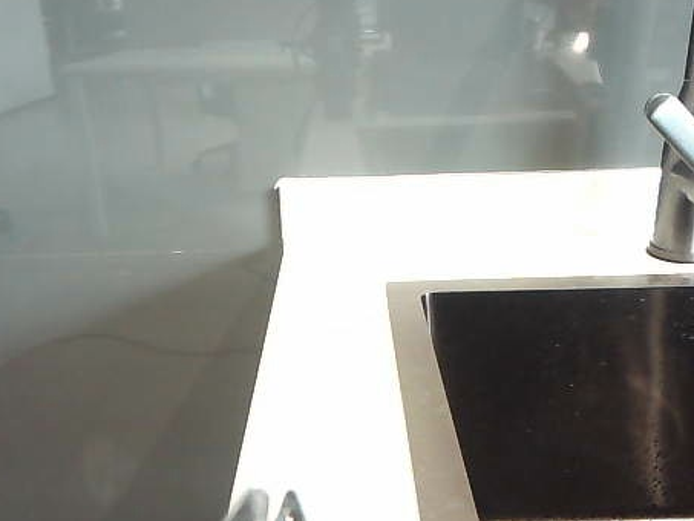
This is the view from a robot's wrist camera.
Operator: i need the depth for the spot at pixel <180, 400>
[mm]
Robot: Roughly 683 mm
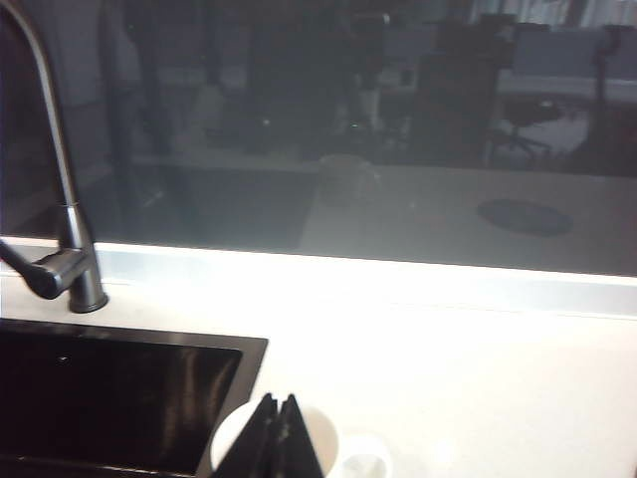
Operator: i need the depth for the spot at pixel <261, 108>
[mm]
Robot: Roughly 549 mm
